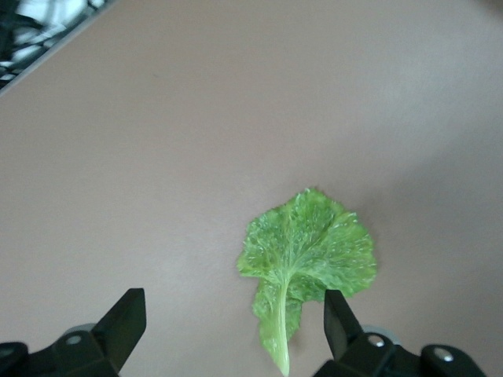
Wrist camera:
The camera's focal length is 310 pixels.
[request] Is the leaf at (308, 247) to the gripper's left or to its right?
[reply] Right.
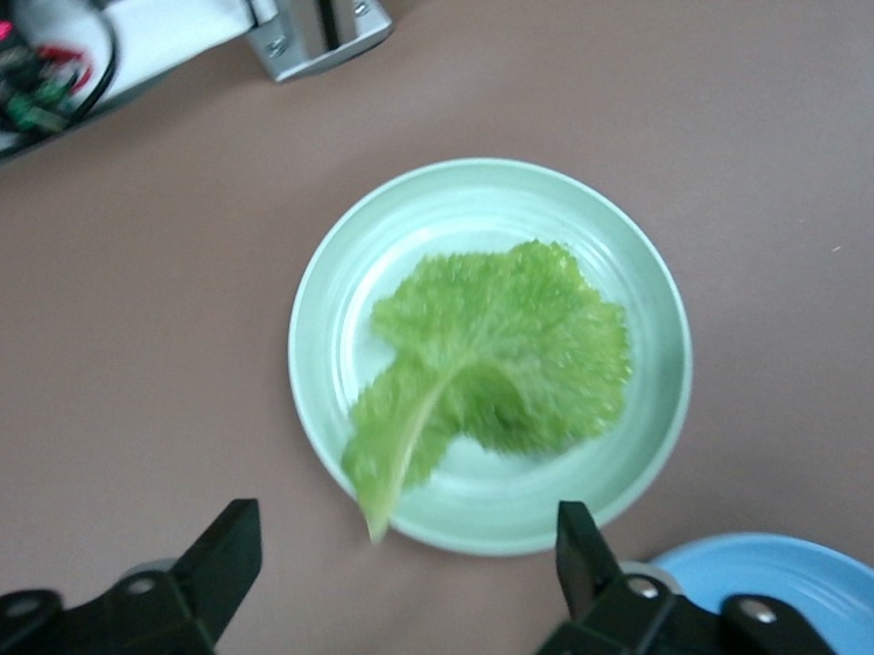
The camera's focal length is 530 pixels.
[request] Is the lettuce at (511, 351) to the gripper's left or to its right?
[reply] Right.
